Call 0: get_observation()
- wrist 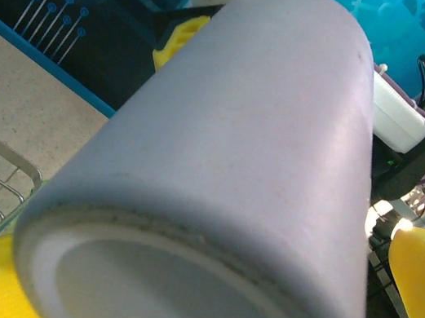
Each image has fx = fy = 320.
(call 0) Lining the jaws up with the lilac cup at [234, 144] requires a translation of 0.001 meters right and 0.044 meters up.
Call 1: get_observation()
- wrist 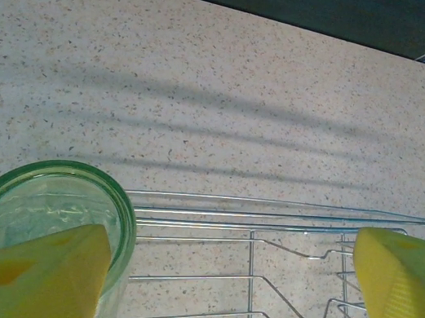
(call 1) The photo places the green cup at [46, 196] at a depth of 0.127 meters.
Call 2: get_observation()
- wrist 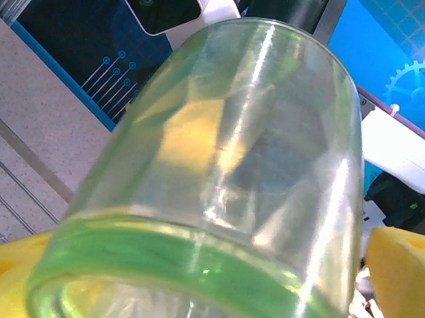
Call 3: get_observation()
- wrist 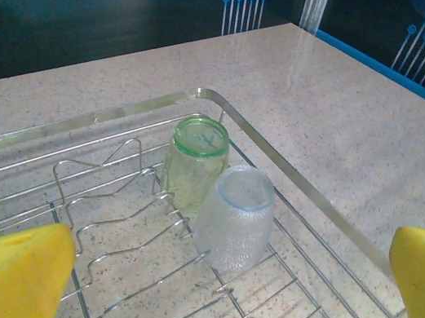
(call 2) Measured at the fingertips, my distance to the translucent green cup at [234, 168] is 0.040 meters.
